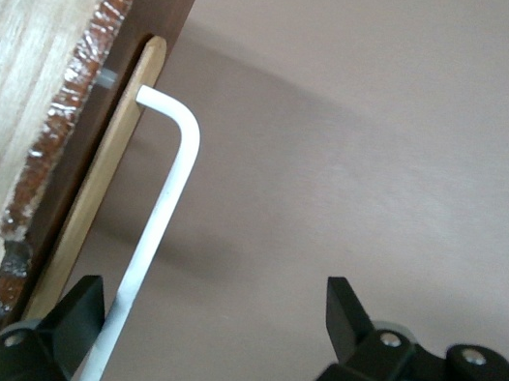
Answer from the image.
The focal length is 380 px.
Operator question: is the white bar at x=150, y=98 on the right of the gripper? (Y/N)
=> N
